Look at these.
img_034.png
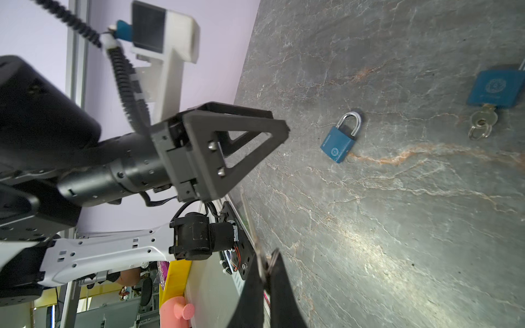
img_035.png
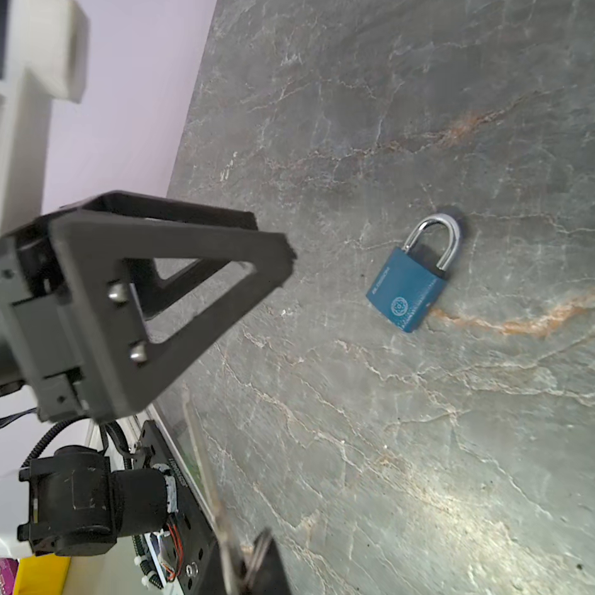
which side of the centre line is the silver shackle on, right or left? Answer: right
